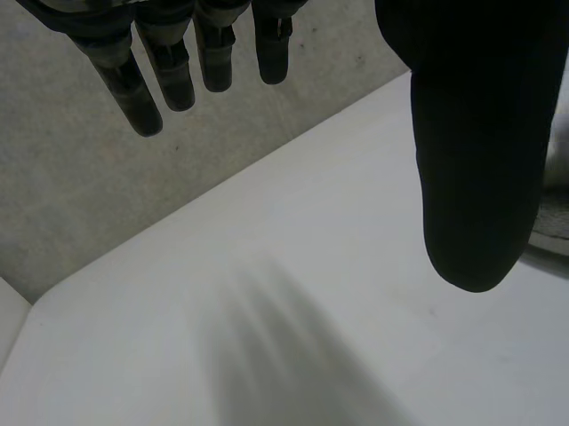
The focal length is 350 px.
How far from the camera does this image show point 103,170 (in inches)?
23.51

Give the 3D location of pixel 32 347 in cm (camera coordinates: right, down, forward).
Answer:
(-33.9, 17.7, 46.3)

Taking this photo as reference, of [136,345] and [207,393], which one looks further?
[136,345]

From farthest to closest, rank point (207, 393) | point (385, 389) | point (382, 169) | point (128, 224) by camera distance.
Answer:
1. point (128, 224)
2. point (382, 169)
3. point (207, 393)
4. point (385, 389)

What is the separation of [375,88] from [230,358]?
2.184 ft

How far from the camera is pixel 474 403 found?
18.8cm

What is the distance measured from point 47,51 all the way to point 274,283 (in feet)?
1.636

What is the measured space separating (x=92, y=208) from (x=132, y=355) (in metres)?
0.351

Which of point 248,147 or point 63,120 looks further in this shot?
point 248,147

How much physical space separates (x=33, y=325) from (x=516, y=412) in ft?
1.997

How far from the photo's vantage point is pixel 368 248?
332 millimetres

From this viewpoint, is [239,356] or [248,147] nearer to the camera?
[239,356]

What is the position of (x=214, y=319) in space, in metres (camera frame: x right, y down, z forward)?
(-0.071, 0.104, 0.350)

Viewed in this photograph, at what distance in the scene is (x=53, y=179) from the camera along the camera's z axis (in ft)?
1.875

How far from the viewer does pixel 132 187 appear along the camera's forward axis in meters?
0.625

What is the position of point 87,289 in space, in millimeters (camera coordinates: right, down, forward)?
(-310, 116, 544)

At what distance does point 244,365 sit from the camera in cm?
28.0

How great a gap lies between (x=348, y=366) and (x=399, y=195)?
0.205m

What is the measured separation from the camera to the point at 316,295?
31.0 centimetres

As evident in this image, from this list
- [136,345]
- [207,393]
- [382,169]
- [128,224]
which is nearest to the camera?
[207,393]

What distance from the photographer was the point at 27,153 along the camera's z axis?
547 millimetres

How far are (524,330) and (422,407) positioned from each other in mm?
78

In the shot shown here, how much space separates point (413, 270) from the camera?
0.283m
